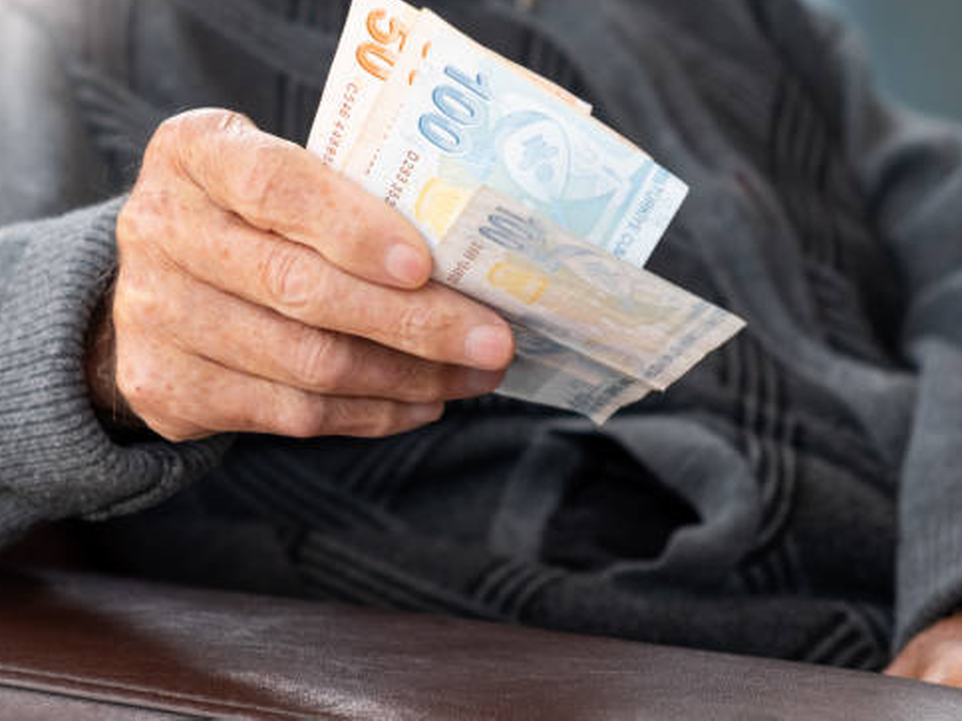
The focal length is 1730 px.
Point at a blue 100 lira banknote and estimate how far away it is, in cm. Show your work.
Position in the image: (509, 147)
Endpoints: (382, 104), (672, 215)
Size in pixels = sqrt((672 - 382)**2 + (215 - 104)**2) = 311 px
Actual size ~ 7.2 cm
Depth = focal length * actual size / size in pixels = 1730 * 7.2 / 311 = 40.1 cm
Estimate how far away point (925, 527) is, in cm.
54.7
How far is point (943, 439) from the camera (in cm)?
57.6
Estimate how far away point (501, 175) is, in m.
0.400
